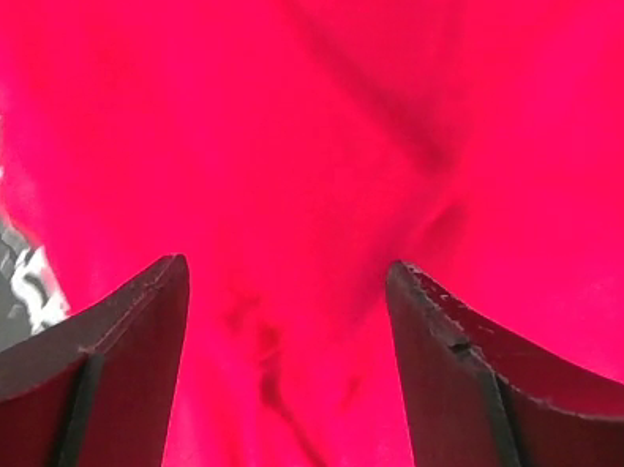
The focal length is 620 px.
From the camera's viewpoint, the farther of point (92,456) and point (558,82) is point (558,82).
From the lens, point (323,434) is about nineteen centimetres away.
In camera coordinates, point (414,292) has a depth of twelve centimetres.
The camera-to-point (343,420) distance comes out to nineteen centimetres.
